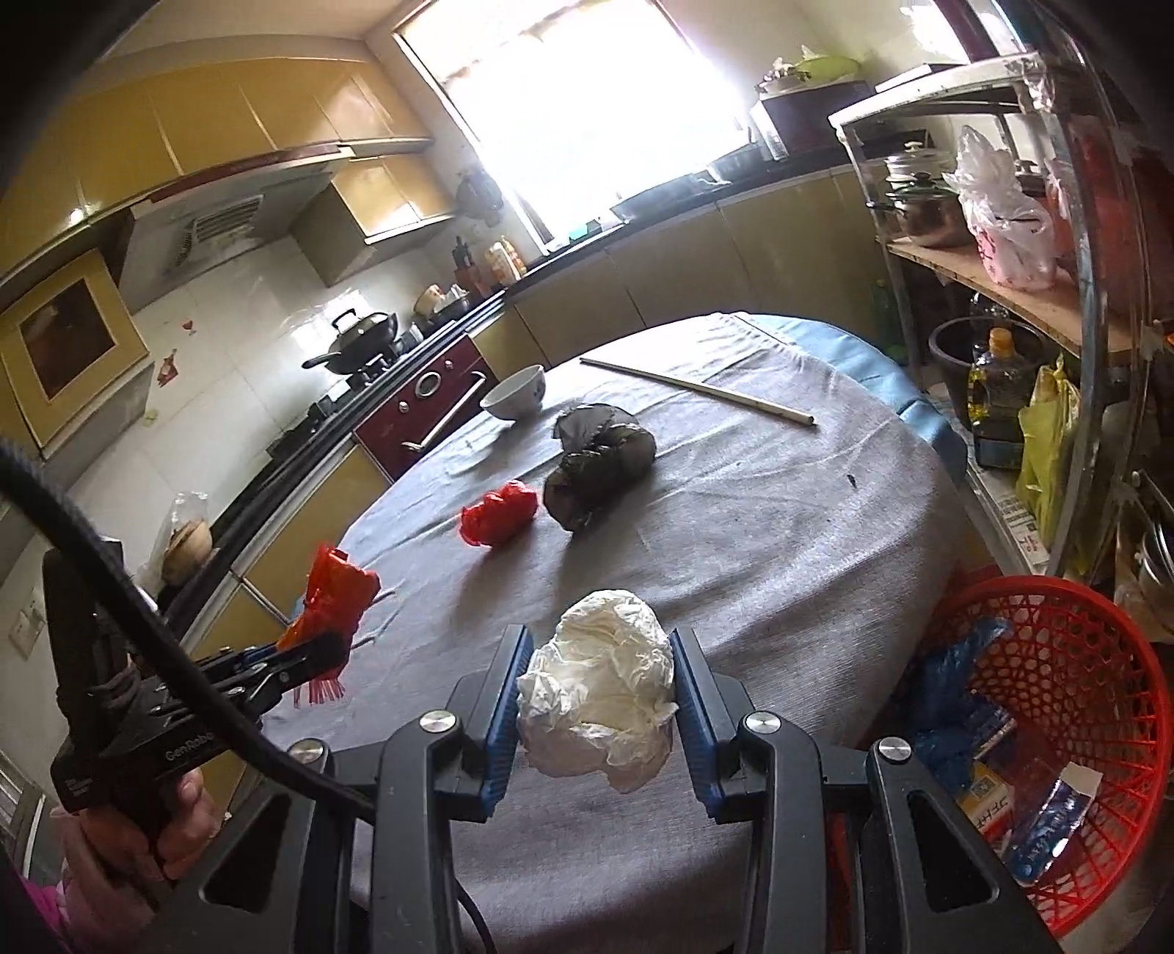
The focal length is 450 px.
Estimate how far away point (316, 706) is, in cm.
39.1
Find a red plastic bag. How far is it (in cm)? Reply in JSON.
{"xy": [503, 511], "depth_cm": 42.2}
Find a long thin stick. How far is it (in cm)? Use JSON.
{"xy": [596, 362], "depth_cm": 74.3}
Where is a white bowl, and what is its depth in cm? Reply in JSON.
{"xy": [515, 398], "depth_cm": 65.9}
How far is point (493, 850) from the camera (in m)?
0.20
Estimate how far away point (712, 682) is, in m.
0.09
